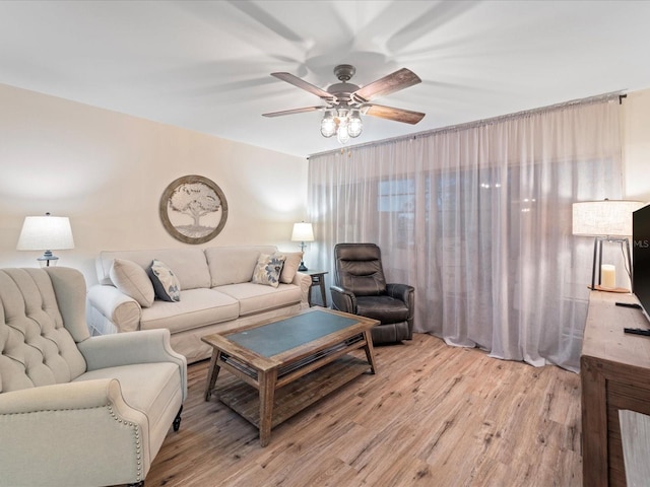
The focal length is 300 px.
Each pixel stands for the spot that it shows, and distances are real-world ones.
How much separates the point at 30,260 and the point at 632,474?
3.86 metres

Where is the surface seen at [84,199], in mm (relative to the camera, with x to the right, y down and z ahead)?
(-2356, -433, 2947)

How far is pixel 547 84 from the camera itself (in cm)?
235

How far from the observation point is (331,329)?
2359 mm

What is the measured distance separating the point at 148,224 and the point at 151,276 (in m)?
0.76

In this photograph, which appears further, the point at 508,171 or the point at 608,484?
the point at 508,171

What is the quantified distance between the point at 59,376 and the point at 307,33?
2306mm

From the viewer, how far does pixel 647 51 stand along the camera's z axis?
6.24ft

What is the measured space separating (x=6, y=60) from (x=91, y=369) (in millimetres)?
2235

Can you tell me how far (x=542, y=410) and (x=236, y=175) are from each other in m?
3.99

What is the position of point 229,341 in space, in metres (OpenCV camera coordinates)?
(-0.67, 0.69, 2.10)

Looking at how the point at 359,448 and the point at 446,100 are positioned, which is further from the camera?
the point at 446,100

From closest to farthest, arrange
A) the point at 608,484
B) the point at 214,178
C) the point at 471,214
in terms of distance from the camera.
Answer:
the point at 608,484 → the point at 471,214 → the point at 214,178

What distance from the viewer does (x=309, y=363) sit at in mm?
2104

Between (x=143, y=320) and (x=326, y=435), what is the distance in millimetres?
1699

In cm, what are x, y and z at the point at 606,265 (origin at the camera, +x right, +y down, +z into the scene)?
(230, 18, 245)

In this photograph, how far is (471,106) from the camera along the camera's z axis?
2783mm

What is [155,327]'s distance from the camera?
2.48 metres

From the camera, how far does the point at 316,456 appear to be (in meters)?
1.68

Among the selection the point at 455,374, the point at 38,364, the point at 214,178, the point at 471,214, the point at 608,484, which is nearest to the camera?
the point at 608,484

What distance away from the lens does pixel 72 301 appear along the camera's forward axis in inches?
70.9

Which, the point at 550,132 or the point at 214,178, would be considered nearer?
the point at 550,132

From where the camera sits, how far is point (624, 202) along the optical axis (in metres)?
2.18
